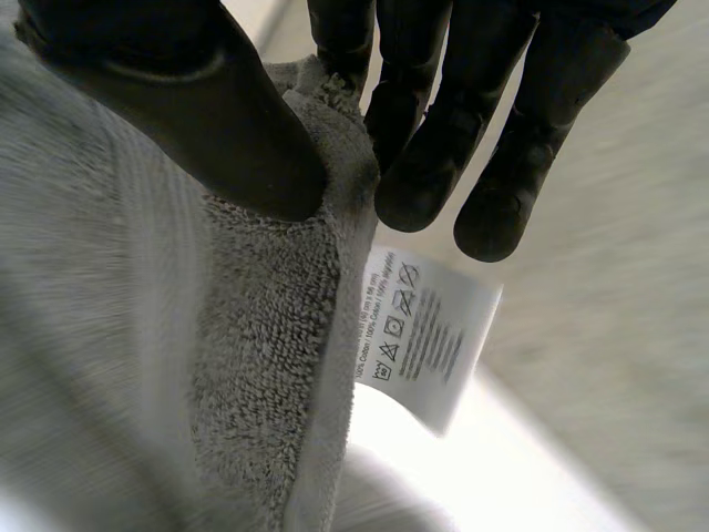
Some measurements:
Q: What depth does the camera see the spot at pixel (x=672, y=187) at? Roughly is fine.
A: Roughly 21 inches.
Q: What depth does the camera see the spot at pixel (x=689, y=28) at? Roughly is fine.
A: Roughly 21 inches.
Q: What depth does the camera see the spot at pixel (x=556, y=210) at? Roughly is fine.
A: Roughly 24 inches.
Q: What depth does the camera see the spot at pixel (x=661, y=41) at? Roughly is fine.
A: Roughly 21 inches.
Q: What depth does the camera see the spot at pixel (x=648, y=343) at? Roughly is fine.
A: Roughly 22 inches.
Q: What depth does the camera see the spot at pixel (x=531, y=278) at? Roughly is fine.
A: Roughly 25 inches.
